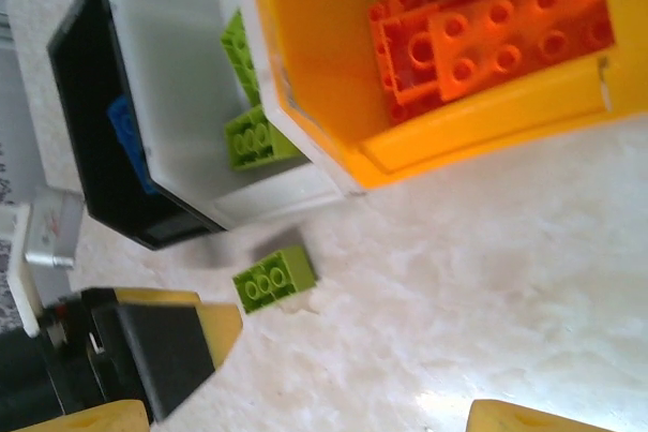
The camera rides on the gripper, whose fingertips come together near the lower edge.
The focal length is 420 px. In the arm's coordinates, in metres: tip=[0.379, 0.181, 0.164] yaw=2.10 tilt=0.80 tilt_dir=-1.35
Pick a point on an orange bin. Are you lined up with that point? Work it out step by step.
Orange bin: pixel (322, 48)
Where the gripper would land if lowered vertically: (529, 283)
Error right in the image: about -0.079 m
Error up in the image: about 0.105 m
Image right, in the arm's axes = (cos(yaw), sin(yaw)) = (cos(2.10), sin(2.10)) = (-0.505, 0.863)
Image up, in the arm's axes = (-sin(yaw), cos(yaw)) = (-0.863, -0.505)
Move = error right * image right + error up * image up = -0.079 * (-0.505, 0.863) + 0.105 * (-0.863, -0.505) = (-0.051, -0.121) m
New position = tip + move = (0.379, 0.181) + (-0.051, -0.121) = (0.328, 0.060) m
Distance to move = sqrt((-0.051)^2 + (-0.121)^2) = 0.131 m
Lined up (within 0.02 m)? 0.131 >= 0.02, so no
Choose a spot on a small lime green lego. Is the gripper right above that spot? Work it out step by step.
Small lime green lego: pixel (235, 43)
Where the gripper would land if lowered vertically: (529, 283)
Error right in the image: about -0.191 m
Error up in the image: about 0.134 m
Image right, in the arm's axes = (cos(yaw), sin(yaw)) = (cos(2.10), sin(2.10)) = (-0.505, 0.863)
Image up, in the arm's axes = (-sin(yaw), cos(yaw)) = (-0.863, -0.505)
Move = error right * image right + error up * image up = -0.191 * (-0.505, 0.863) + 0.134 * (-0.863, -0.505) = (-0.019, -0.233) m
New position = tip + move = (0.379, 0.181) + (-0.019, -0.233) = (0.360, -0.052) m
Distance to move = sqrt((-0.019)^2 + (-0.233)^2) = 0.234 m
Lined up (within 0.02 m)? 0.234 >= 0.02, so no
